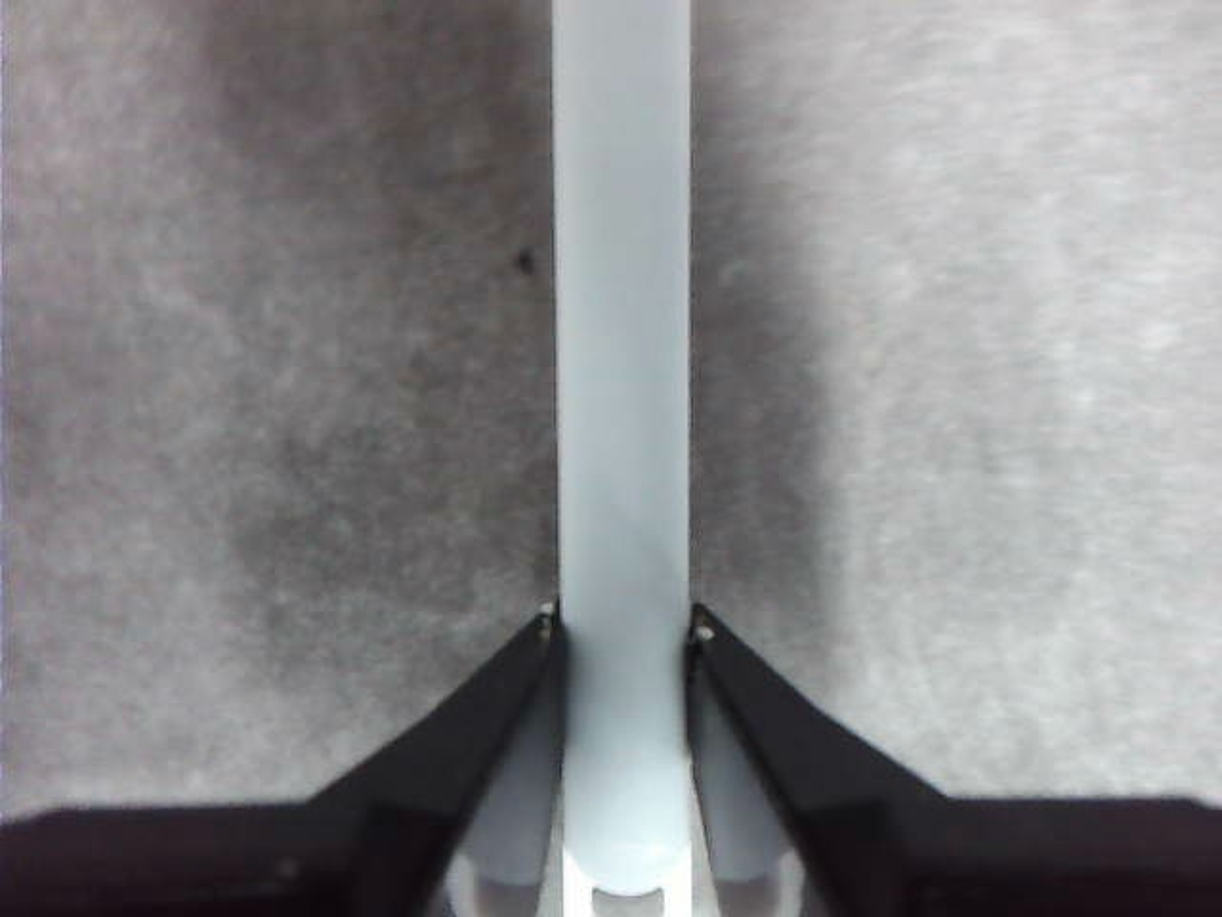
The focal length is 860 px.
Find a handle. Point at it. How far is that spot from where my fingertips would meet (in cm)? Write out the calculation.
Where the fingertips would meet: pixel (625, 634), depth ≈ 13.3 cm
Handle: pixel (621, 383), depth ≈ 11.3 cm
Ahead = object depth − fingertip depth = 11.3 − 13.3 = -2.0 cm
Right of the fingertips ≈ 0.0 cm
Down from the fingertips ≈ -3.7 cm
Total distance = √(ahead² + right² + down²) = √((-2.0)² + 0.0² + (-3.7)²) = 4.2 cm
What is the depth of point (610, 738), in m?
0.116
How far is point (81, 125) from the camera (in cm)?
13.3
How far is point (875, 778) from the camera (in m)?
0.082
